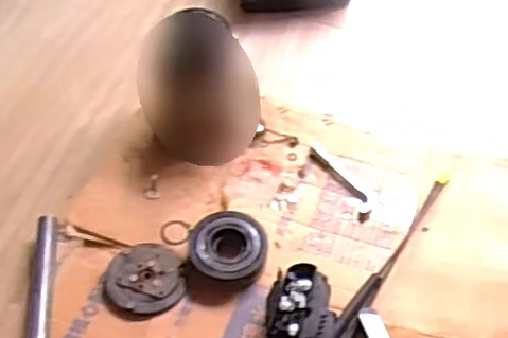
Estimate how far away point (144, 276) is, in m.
0.87
